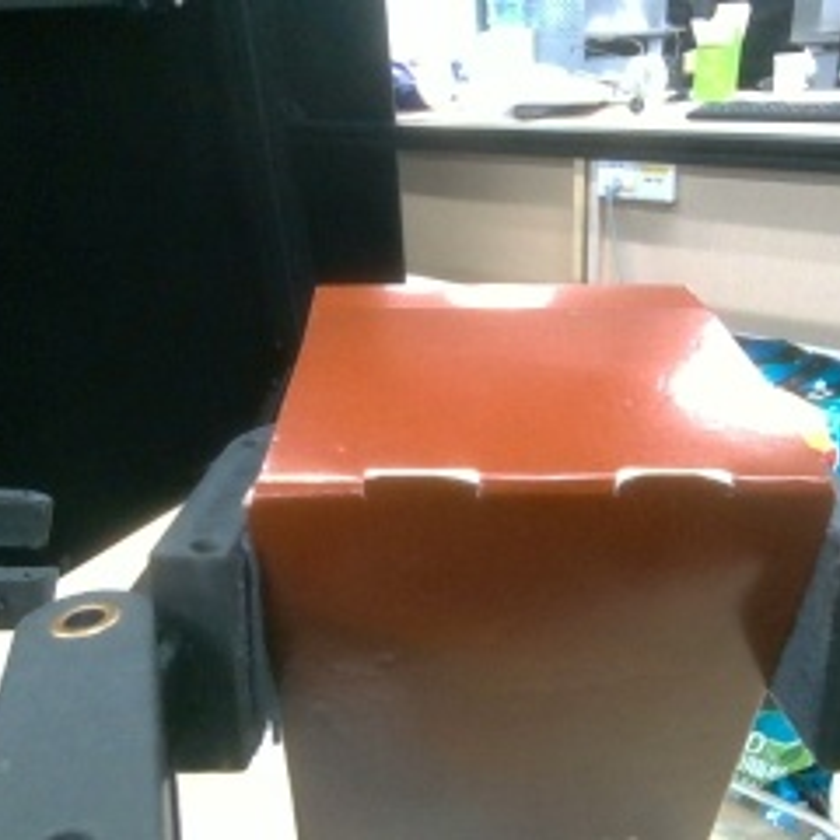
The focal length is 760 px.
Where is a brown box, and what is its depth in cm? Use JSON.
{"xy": [544, 498], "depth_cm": 7.2}
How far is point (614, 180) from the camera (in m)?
1.61
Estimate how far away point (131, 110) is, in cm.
126.4
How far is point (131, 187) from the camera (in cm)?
130.0
